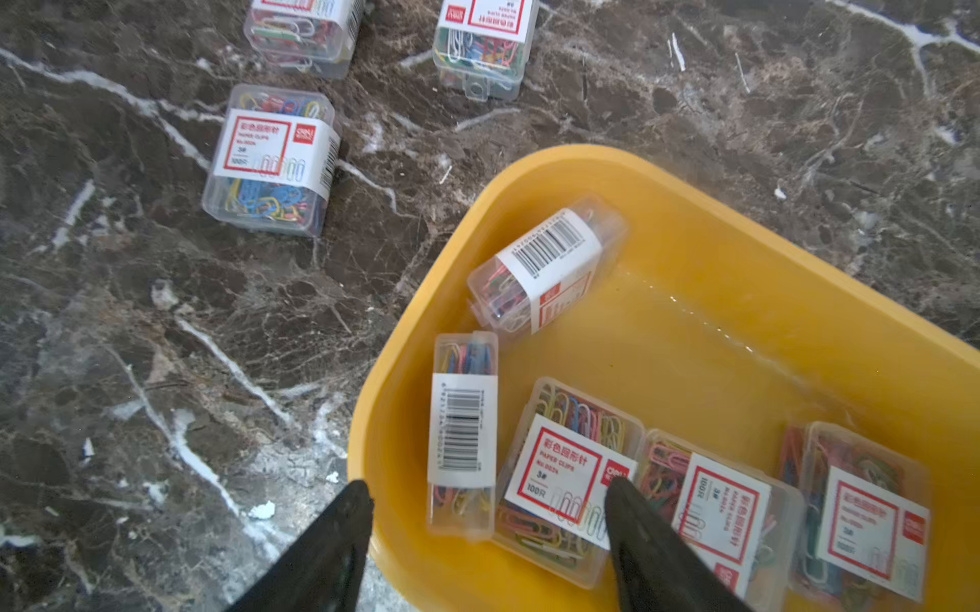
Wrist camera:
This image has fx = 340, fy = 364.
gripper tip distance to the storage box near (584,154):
117 mm
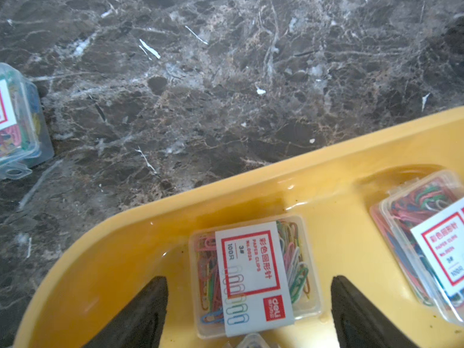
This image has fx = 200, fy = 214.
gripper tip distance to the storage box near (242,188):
47 mm
